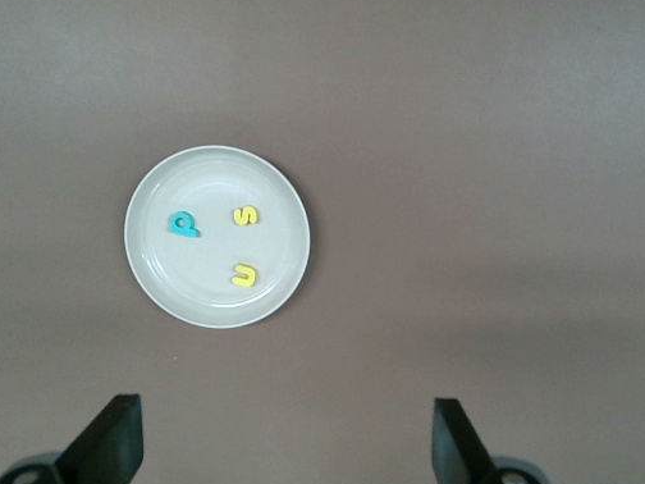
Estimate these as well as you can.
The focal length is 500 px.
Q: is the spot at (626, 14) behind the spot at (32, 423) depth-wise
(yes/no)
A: no
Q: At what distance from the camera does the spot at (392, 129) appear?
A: 20.7in
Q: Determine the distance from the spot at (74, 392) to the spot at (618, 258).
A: 25.7in
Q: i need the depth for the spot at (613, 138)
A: 20.6in
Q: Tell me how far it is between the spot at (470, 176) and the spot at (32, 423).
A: 23.5in
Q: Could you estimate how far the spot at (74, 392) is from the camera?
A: 23.5in
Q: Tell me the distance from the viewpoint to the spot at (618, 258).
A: 21.7in
